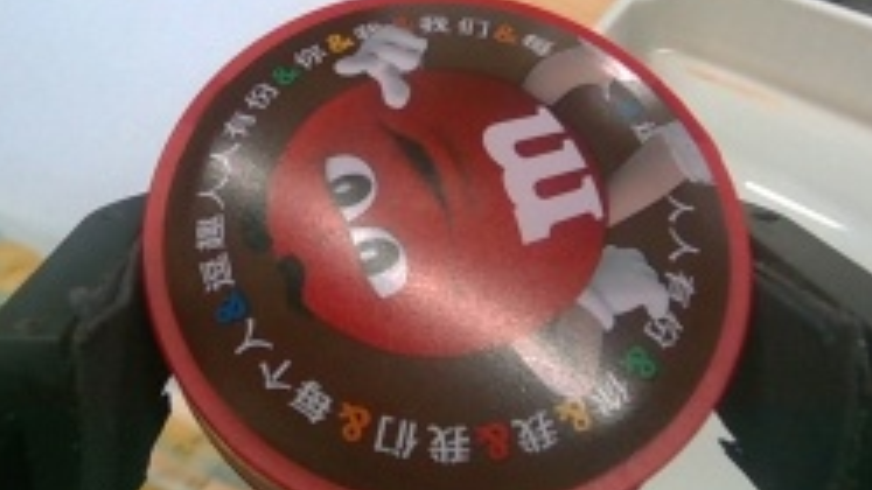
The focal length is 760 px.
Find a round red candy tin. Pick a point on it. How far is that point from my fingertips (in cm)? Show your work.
Where the fingertips would meet: at (423, 243), depth ≈ 11.2 cm
Round red candy tin: at (450, 260), depth ≈ 7.9 cm
Forward = object depth - fingertip depth = 7.9 - 11.2 = -3.3 cm
Right of the fingertips ≈ 0.0 cm
Down from the fingertips ≈ 0.0 cm
Total distance = sqrt(forward^2 + right^2 + down^2) = sqrt((-3.3)^2 + 0.0^2 + 0.0^2) = 3.3 cm
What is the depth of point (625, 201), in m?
0.082
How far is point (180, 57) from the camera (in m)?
0.331
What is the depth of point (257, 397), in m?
0.073
